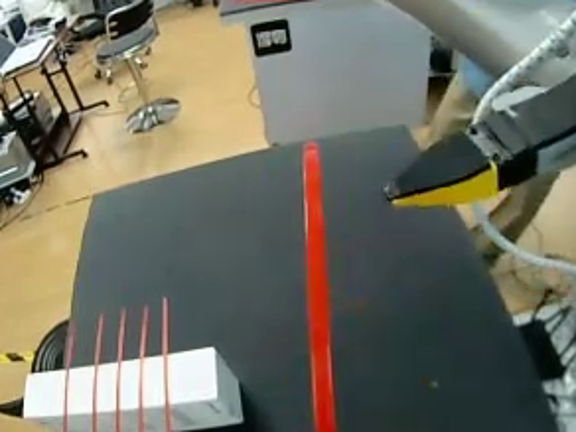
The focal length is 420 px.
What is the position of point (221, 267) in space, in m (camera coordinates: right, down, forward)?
(-0.107, 0.081, 0.666)

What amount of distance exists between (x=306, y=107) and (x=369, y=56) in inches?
14.81

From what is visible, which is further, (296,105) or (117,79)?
(117,79)

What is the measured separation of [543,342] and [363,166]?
842mm

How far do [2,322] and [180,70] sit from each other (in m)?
2.188

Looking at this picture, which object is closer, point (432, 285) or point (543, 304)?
point (432, 285)

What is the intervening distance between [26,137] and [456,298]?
2768 mm

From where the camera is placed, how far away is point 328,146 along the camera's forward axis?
2.737ft

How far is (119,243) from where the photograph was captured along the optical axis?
74.2cm

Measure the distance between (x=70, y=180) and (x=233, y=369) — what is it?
2.209m

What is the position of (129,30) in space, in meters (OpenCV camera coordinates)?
(-0.850, -0.991, 1.947)

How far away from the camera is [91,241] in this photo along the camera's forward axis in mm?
760

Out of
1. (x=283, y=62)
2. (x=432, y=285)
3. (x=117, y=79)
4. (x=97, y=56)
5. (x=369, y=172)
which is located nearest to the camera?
(x=432, y=285)

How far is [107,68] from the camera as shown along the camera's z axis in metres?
3.243

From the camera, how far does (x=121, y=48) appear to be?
2.019 meters

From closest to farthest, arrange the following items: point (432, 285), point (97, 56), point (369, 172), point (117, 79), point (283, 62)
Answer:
point (432, 285), point (369, 172), point (283, 62), point (97, 56), point (117, 79)

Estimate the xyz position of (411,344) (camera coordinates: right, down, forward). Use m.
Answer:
(0.165, 0.172, 0.527)

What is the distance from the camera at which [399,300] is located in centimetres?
57.6

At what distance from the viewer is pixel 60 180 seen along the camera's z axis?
232.8cm

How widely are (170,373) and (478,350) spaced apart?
0.398m

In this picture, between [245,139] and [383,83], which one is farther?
[245,139]

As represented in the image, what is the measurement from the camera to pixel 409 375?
0.497 meters

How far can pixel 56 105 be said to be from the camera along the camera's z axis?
117.95 inches
